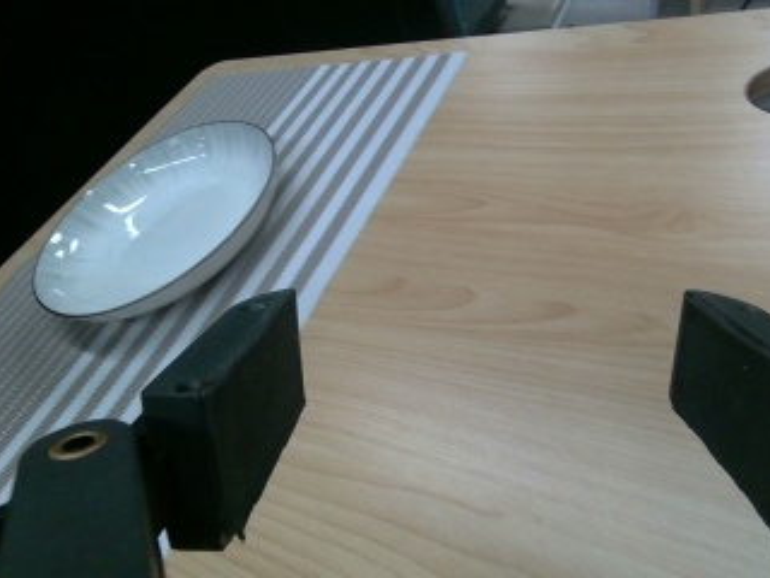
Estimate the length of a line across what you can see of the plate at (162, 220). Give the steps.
True size: about 17.8 cm
Opposite edges: (45, 306), (274, 142)
Size in pixels = sqrt((274 - 45)^2 + (306 - 142)^2) = 282 px
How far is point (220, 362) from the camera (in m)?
0.071
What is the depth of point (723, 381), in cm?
8.0
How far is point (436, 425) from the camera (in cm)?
22.4
